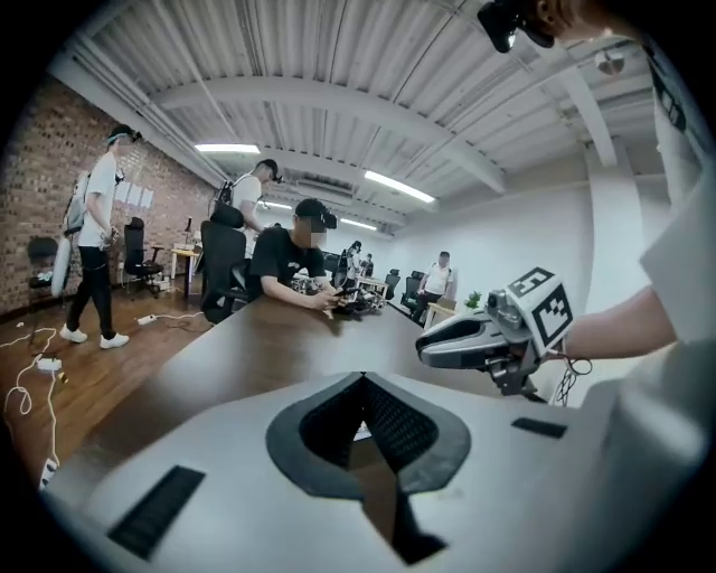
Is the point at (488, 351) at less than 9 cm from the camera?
No.
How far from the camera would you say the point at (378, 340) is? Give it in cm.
55.2 cm.
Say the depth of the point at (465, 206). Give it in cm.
270.1 cm.
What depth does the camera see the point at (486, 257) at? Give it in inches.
90.2 in.
